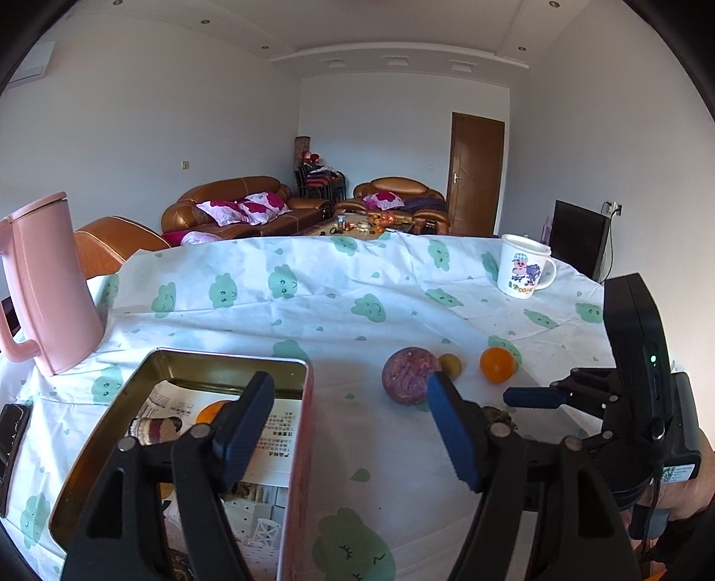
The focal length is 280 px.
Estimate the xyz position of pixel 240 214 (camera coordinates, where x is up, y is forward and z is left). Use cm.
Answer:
(82.0, 222.7, 98.6)

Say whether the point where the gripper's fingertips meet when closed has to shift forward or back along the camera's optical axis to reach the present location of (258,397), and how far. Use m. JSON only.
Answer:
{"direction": "back", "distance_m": 0.036}

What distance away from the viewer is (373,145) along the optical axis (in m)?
3.833

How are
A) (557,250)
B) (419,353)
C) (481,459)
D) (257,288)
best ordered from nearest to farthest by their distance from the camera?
(481,459) < (419,353) < (257,288) < (557,250)

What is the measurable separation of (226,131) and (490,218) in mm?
4007

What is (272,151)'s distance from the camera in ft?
11.446

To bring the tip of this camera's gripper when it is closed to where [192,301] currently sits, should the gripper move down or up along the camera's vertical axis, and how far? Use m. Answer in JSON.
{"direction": "up", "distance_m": 0.041}

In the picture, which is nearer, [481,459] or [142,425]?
[481,459]

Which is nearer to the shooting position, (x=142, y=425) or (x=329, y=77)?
(x=142, y=425)

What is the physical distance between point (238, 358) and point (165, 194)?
8.986 feet

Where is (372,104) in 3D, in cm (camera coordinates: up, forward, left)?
(324.8, 352.5, -35.8)

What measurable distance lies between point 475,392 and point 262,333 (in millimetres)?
237

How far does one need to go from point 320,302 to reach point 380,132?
4365mm

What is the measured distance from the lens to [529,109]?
221.8 cm

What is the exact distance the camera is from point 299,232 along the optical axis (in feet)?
9.100

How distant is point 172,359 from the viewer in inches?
7.91

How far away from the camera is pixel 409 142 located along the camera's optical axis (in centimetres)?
367.3

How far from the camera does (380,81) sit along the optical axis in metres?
3.301

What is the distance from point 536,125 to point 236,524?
12.512 feet

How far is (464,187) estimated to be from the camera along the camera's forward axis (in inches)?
147.31

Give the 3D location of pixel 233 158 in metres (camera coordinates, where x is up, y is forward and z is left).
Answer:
(1.813, 2.802, 1.434)

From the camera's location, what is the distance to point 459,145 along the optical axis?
3.476 metres

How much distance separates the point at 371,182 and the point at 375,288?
3863 millimetres

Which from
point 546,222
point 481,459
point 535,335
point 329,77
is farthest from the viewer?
point 329,77

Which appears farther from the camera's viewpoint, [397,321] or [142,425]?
[397,321]

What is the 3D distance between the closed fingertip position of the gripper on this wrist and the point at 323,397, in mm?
107

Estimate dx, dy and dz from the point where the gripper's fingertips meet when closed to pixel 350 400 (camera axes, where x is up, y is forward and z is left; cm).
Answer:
(-4.6, 9.3, -0.1)
